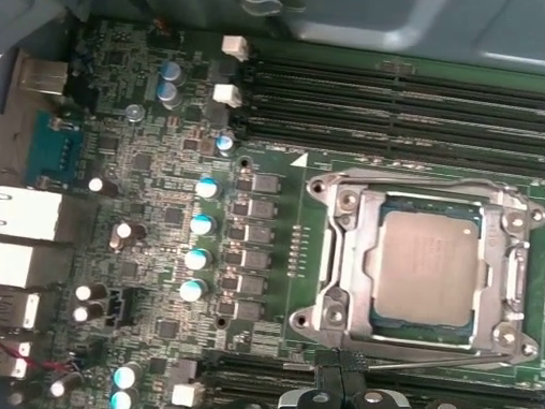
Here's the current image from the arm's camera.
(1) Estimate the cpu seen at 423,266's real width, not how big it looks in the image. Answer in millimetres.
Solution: ~46 mm
